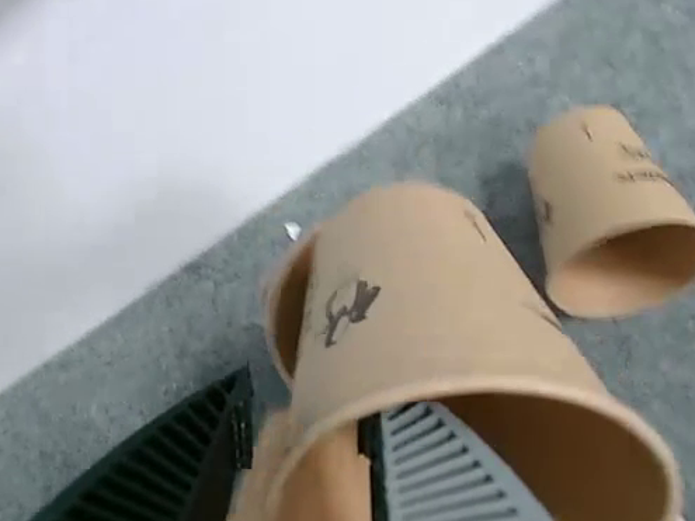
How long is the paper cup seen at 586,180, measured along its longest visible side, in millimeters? About 102 mm, I think.
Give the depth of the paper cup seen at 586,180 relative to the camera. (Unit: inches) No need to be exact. The paper cup seen at 586,180 sits about 12 in away.
